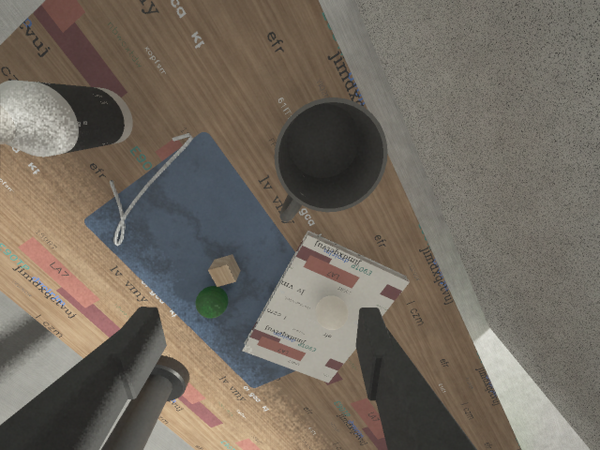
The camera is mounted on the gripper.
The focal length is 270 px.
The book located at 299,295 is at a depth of 37.2 cm.
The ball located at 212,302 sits 35.3 cm from the camera.
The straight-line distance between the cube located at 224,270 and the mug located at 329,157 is 19.1 cm.
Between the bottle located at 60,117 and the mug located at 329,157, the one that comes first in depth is the bottle.
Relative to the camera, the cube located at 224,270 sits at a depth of 34.5 cm.
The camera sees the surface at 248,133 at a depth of 30.4 cm.
